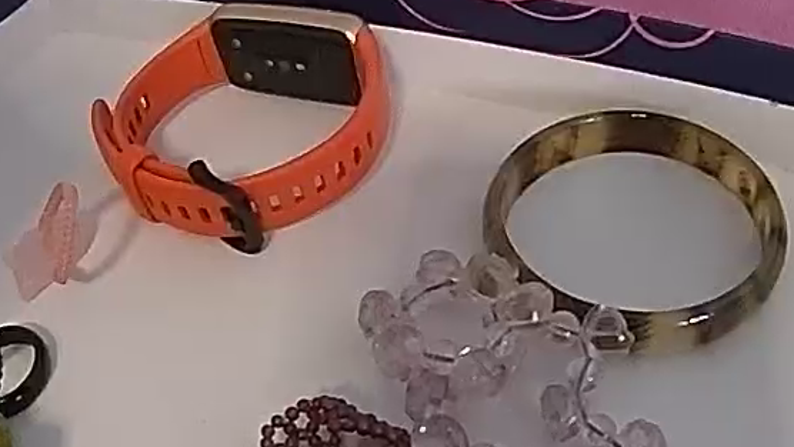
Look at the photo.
- Teleop here, how wide is the orange watch so I can set the jaws in mm?
= 67
- Guess how far the orange watch is from the lens. (in mm)
= 205
